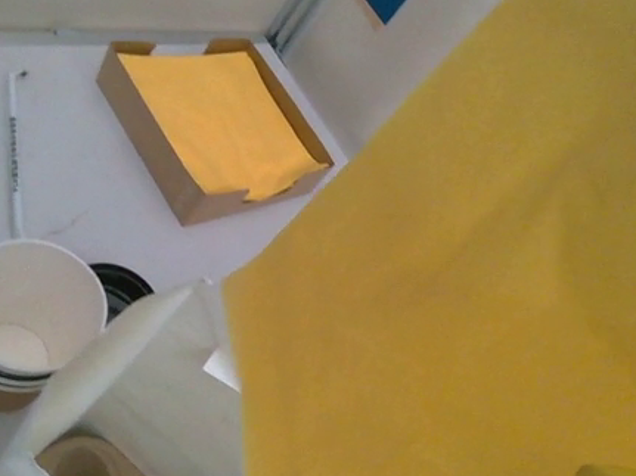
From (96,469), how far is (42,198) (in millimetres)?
264

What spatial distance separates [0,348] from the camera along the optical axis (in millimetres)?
403

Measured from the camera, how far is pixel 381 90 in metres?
0.87

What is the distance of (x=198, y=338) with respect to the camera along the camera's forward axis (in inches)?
10.79

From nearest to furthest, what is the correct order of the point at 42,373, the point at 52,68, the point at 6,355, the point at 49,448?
the point at 42,373 → the point at 49,448 → the point at 6,355 → the point at 52,68

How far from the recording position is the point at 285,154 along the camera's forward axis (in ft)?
2.32

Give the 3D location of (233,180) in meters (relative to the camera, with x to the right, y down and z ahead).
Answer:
(-0.092, -0.062, 0.631)

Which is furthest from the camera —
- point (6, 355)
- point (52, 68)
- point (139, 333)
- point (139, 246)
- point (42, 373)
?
point (52, 68)

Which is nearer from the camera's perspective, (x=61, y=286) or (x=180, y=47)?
(x=61, y=286)

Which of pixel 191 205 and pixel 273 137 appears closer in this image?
pixel 191 205

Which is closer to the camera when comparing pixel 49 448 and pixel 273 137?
pixel 49 448

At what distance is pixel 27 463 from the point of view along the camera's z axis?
0.18 metres

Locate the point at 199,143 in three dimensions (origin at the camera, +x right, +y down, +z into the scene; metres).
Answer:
(-0.129, -0.102, 0.632)

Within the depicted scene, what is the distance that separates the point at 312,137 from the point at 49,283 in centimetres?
41.6

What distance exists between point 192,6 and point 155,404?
2.025 ft

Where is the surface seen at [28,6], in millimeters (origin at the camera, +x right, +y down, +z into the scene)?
(-320, -256, 632)

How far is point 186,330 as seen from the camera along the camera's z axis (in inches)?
10.72

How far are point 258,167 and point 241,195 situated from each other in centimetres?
6.3

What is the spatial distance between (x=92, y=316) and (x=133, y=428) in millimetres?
79

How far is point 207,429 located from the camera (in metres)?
0.32

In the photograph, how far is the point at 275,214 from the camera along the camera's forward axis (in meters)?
0.70

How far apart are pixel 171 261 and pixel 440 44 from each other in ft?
1.54

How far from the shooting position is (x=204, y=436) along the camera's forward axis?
12.95 inches
